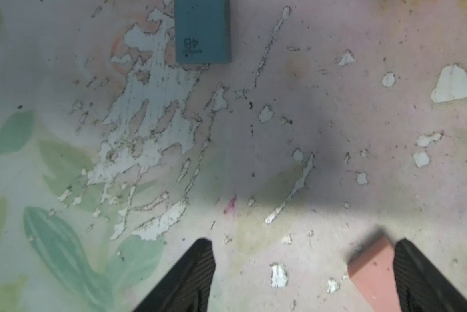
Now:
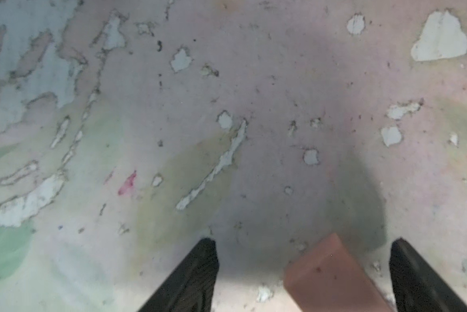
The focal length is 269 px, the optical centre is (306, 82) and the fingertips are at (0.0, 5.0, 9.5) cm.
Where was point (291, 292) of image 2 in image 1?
[355, 283]
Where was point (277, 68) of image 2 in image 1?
[333, 115]
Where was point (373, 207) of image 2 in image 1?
[412, 215]
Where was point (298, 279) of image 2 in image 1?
[359, 272]
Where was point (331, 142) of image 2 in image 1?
[376, 166]
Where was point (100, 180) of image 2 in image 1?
[211, 203]
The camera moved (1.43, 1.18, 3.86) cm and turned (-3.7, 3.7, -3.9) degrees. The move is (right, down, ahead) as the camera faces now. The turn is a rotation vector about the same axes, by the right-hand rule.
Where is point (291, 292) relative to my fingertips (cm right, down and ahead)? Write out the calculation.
Same point in image 1: (355, 283)
Lens distortion: small, but non-square pixels can throw off triangulation
Depth by eye ~ 9.5 cm
Right of the camera ~ -0.5 cm
Down from the camera ~ 6.9 cm
Offset = (right, down, depth) - fingertips = (-0.5, 6.9, 9.5) - (0.0, 5.0, 9.5) = (-0.5, 1.9, 0.0) cm
Is that point where the fingertips would close? maybe
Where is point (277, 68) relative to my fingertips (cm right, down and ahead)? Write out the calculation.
Same point in image 1: (333, 115)
Lens distortion: small
Corrected for the turn = (333, 115) rotated by (3.7, -3.7, 3.9) degrees = (314, 99)
Disparity in x = 314 - 277 = 37 px
Pixels from centre = 314 - 306 = 8 px
Depth = (focal length * move right - pixels from centre * move ahead) / disparity = (269 * 1.43 - 8 * 3.86) / 37 = (384.67 - 30.88) / 37 = 353.79 / 37 = 9.6 cm
Right of the camera = (x - centre x) * depth / focal length = (277 - 306) * 9.6 / 269 = -1.0 cm
Down from the camera = (y - centre y) * depth / focal length = (68 - 82) * 9.6 / 269 = -0.5 cm
Offset = (right, down, depth) - fingertips = (-1.0, -0.5, 9.6) - (0.0, 5.0, 9.5) = (-1.0, -5.5, 0.1) cm
Is that point where the fingertips would close? no
